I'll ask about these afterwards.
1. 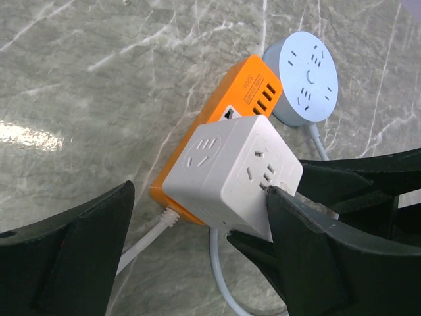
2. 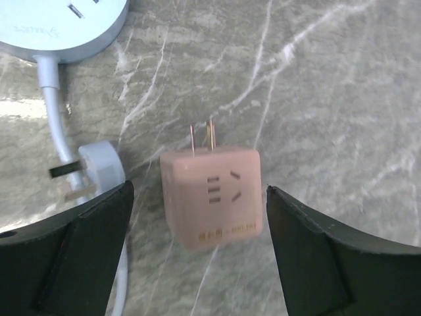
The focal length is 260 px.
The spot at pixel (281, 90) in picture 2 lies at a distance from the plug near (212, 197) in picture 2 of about 5.1 inches.
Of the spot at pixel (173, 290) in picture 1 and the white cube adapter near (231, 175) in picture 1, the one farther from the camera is the spot at pixel (173, 290) in picture 1.
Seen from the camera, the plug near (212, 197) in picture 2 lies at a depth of 6.0 inches.
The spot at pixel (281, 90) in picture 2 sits 9.0 inches from the camera.
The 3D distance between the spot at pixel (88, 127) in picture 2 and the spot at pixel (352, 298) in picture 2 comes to 6.8 inches.
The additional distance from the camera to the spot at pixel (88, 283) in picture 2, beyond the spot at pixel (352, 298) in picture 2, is 1.3 inches.
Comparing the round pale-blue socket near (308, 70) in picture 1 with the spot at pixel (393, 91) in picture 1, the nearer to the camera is the round pale-blue socket near (308, 70) in picture 1.
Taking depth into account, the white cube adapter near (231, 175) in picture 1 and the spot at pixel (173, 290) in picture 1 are 5.5 inches apart.
